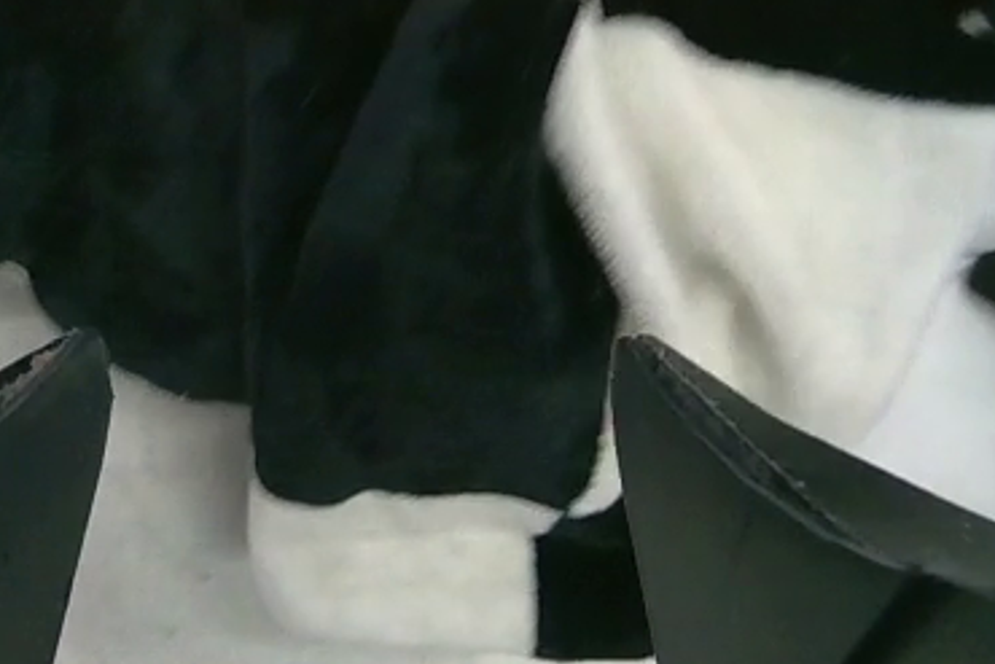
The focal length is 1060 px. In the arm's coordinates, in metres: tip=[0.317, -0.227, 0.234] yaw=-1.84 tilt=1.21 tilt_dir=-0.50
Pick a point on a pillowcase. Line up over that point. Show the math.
Pillowcase: pixel (407, 114)
Going straight down, the gripper lands at: (27, 437)
Offset right in the picture ≈ 0.029 m
Offset up in the picture ≈ 0.054 m
Picture right, in the arm's axes = (cos(yaw), sin(yaw)) = (cos(-1.84), sin(-1.84)) = (-0.266, -0.964)
Picture up, in the arm's axes = (-sin(yaw), cos(yaw)) = (0.964, -0.266)
Move = offset right × picture right + offset up × picture up = 0.029 × (-0.266, -0.964) + 0.054 × (0.964, -0.266) = (0.044, -0.042) m
New position = tip + move = (0.317, -0.227) + (0.044, -0.042) = (0.361, -0.269) m
Distance to move = √(0.044² + (-0.042)²) = 0.061 m
Already lined up (within 0.02 m)? 0.061 ≥ 0.02, so no
